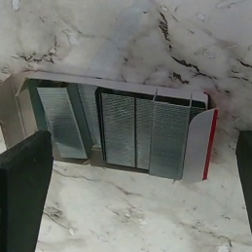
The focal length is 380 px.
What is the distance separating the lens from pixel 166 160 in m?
0.153

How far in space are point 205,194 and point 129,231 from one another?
5.4 centimetres

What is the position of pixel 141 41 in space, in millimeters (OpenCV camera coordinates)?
(5, -29, 131)

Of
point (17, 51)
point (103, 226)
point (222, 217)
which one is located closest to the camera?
point (17, 51)

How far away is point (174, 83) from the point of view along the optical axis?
0.457ft

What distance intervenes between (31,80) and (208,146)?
0.071 meters

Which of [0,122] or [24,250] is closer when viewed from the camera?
[24,250]

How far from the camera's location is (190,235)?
198 millimetres

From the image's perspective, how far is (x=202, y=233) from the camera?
7.66 inches

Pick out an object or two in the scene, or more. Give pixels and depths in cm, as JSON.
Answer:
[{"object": "staples", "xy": [131, 129], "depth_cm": 14.7}]

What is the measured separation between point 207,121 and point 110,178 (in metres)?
0.065

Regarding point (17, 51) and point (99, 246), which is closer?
point (17, 51)

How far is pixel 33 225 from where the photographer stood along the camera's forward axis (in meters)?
0.132

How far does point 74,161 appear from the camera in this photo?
0.552ft

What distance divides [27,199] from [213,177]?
80 millimetres

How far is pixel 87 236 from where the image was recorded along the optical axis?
221 millimetres

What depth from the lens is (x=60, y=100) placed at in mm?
147

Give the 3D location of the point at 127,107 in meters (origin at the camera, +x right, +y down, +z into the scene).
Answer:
(0.001, -0.007, 0.141)
